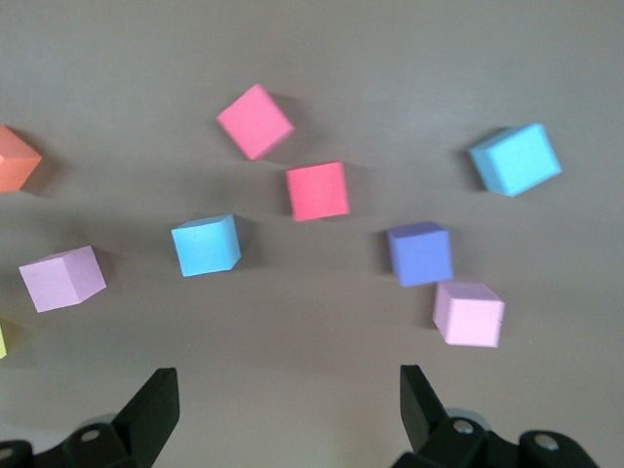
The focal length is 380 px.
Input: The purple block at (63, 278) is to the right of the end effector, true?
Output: Nope.
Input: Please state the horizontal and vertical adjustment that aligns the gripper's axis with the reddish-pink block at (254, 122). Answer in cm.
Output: 5 centimeters left and 15 centimeters up.
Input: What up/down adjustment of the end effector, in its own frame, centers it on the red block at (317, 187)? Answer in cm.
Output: 8 centimeters up.
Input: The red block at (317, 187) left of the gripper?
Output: Nope.
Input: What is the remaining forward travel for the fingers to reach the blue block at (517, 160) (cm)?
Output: 26 centimeters.
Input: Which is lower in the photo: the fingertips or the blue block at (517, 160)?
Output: The fingertips.
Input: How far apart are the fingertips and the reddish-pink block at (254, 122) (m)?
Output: 0.31 meters.
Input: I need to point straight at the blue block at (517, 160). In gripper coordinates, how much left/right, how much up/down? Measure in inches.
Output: 9 inches right and 4 inches up.
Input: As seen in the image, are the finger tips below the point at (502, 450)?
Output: Nope.
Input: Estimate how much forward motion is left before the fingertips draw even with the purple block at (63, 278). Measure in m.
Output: 0.29 meters.
